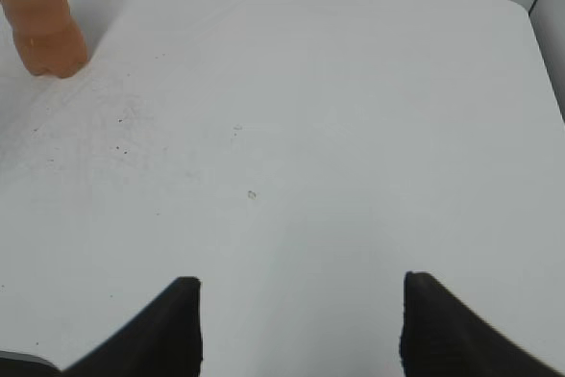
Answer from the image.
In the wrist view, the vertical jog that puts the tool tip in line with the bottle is 0.039 meters up.
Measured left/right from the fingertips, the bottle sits 0.231 meters left.
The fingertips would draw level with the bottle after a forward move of 0.376 meters.
